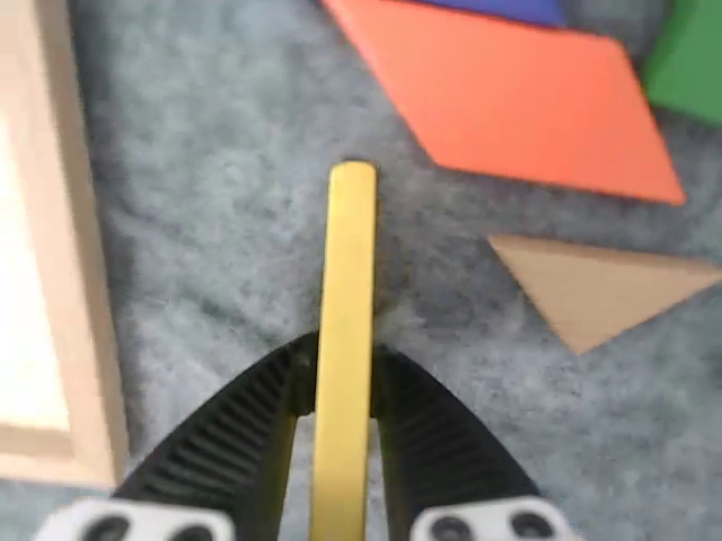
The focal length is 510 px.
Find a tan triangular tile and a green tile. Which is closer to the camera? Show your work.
Tan triangular tile: at (604, 287), depth ≈ 10.3 cm
Green tile: at (688, 68), depth ≈ 8.2 cm
Compare the depths: 8.2 < 10.3
Closer to the camera: green tile
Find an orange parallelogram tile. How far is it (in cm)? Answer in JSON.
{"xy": [508, 95], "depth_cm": 8.6}
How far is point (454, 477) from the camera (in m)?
0.083
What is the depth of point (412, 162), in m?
0.100
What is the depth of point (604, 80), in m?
0.085
